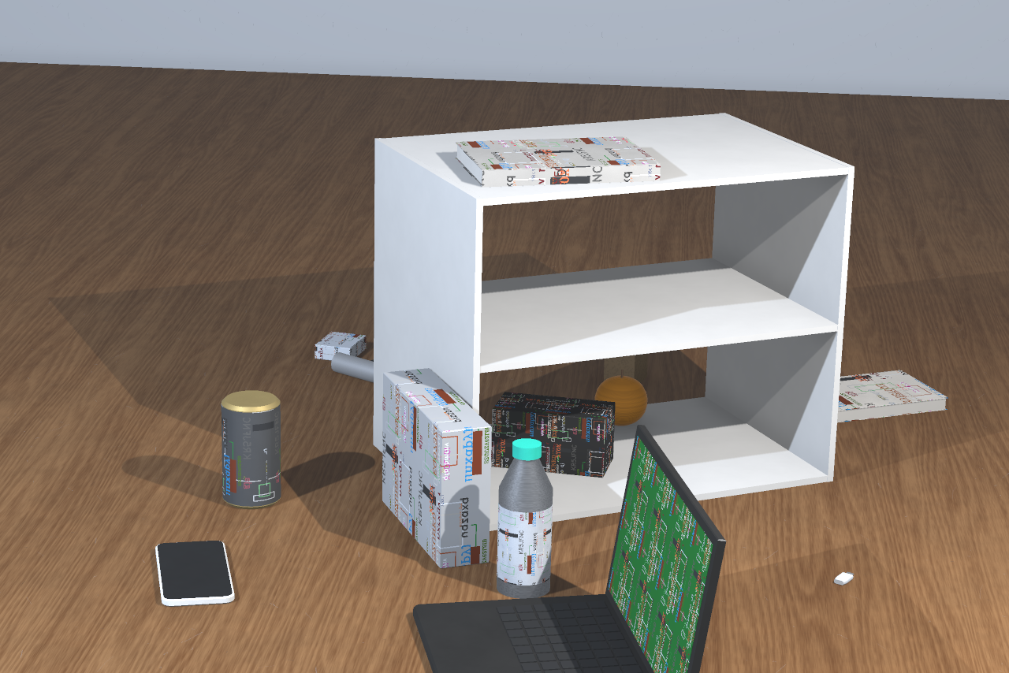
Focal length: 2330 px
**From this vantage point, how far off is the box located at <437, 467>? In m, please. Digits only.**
2.46

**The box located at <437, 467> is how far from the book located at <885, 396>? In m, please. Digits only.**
0.78

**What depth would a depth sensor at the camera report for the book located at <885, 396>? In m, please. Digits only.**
3.00

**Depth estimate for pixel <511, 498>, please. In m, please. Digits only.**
2.38

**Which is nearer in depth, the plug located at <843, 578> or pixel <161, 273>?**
plug located at <843, 578>

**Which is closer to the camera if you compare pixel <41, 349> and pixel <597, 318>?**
pixel <597, 318>

